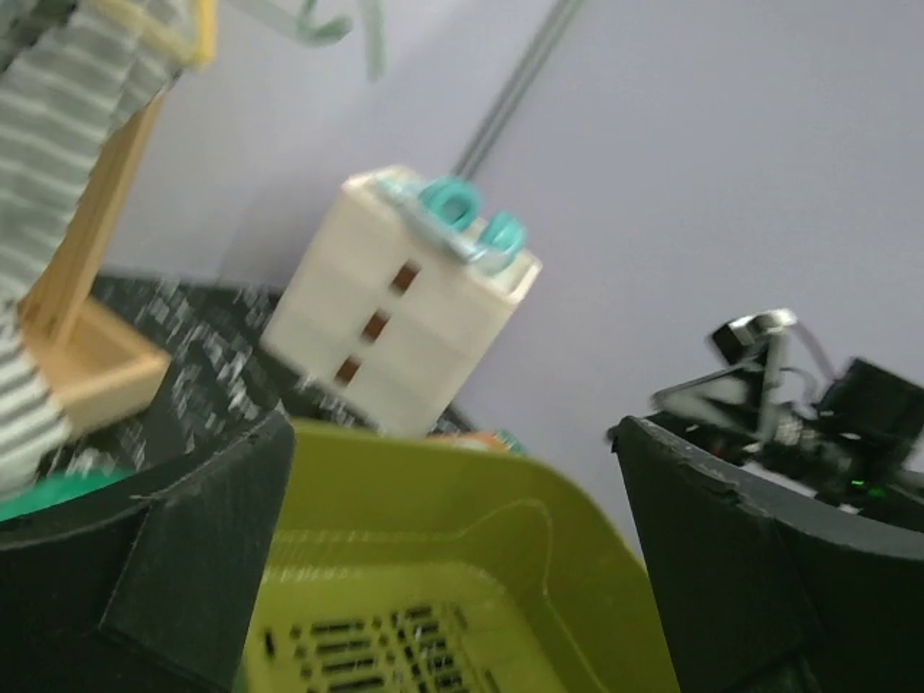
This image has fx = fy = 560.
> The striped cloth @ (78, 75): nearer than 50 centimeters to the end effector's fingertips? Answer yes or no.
yes
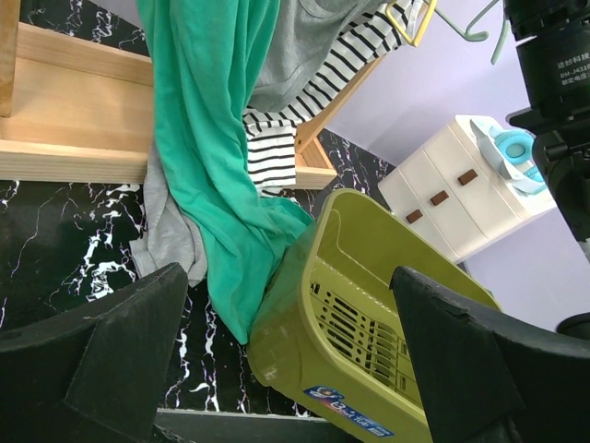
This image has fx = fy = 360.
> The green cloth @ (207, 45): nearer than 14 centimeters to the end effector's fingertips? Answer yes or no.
no
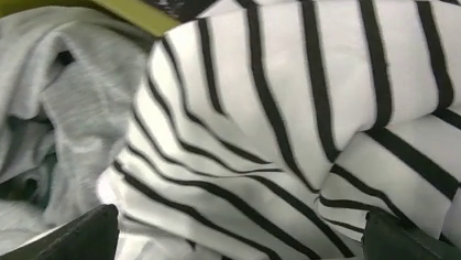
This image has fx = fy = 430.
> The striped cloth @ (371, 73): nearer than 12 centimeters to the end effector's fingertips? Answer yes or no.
yes
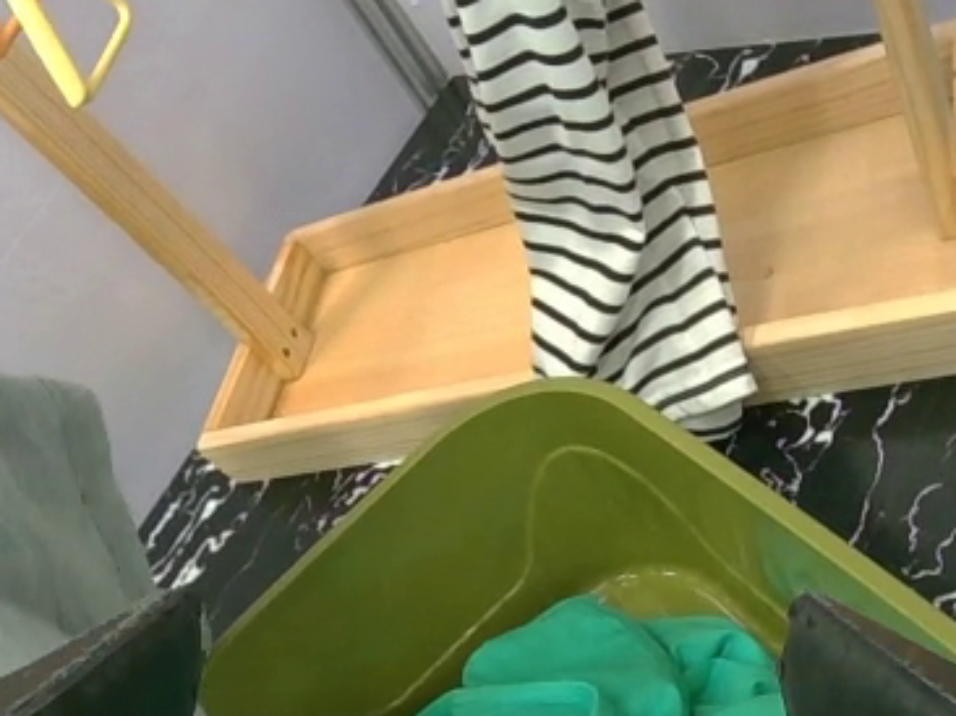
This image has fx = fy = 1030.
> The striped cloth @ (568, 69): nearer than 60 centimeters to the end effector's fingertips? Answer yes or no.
yes
